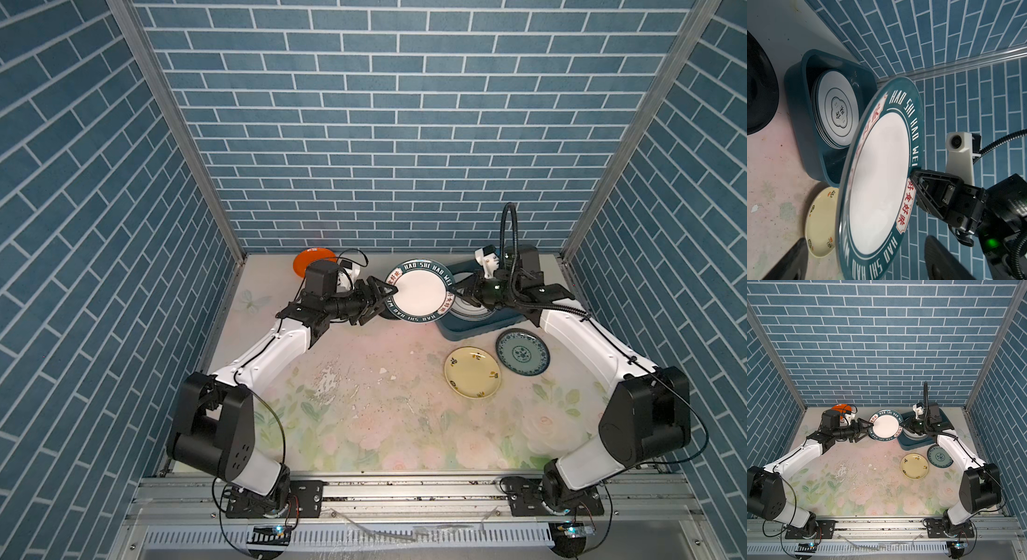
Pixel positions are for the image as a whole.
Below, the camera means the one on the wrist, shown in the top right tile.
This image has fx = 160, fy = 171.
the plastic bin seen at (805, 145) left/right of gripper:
left
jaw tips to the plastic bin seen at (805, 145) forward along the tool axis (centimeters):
21.3
